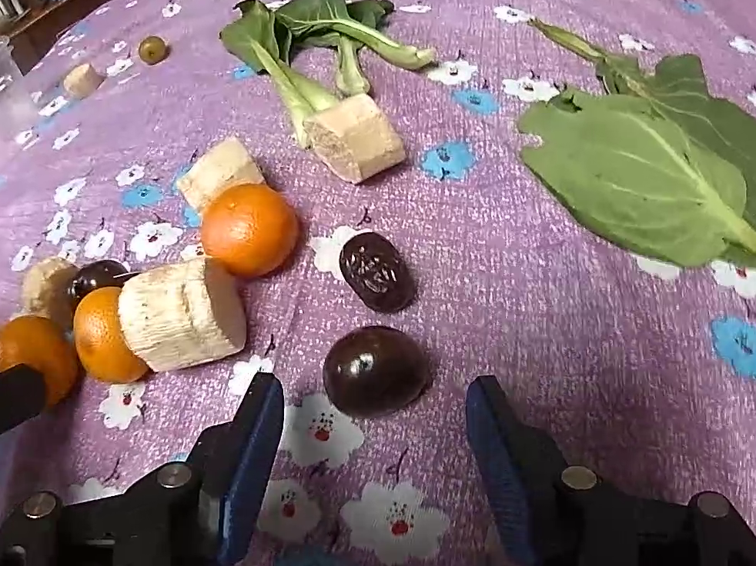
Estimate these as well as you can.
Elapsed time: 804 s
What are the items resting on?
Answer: A purple cloth with a flower pattern
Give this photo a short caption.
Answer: Fruit and leafy greens on a floral cloth
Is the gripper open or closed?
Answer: Open
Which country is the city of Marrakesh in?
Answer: Marrakesh is in Morocco.
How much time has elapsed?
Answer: 804 seconds have elapsed.
Wider than 7 centimeters? I mean the dark plum @ (374, 370). Write 1 for yes and 0 for no.
Answer: 0
